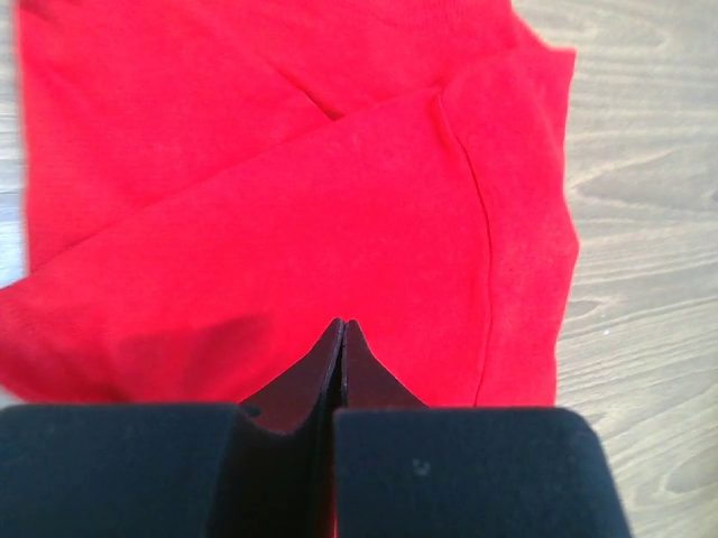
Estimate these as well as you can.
Query: If you measured from the camera, would the spot at (571, 149) or the spot at (373, 267) be closer? Reply in plain English.
Result: The spot at (373, 267).
Query: If you measured from the camera, would the spot at (666, 26) or the spot at (438, 197) be closer? Reply in plain English.
Result: The spot at (438, 197).
Query: If you measured from the camera, would the spot at (196, 174) or the spot at (655, 75) be closer? Reply in plain English.
Result: The spot at (196, 174).
Query: Tell me the distance from the viewpoint to the spot at (392, 258). No need to be exact. Reply in plain English.
Result: It's about 21 centimeters away.
